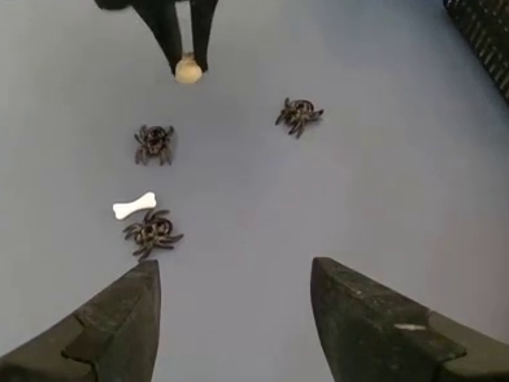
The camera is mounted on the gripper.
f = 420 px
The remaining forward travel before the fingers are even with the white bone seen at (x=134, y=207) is 0.136 m.
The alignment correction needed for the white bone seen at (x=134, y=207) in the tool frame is 0.046 m to the left and 0.028 m down.
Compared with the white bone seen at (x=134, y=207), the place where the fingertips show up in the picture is lower.
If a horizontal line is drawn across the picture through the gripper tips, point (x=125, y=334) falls below it.
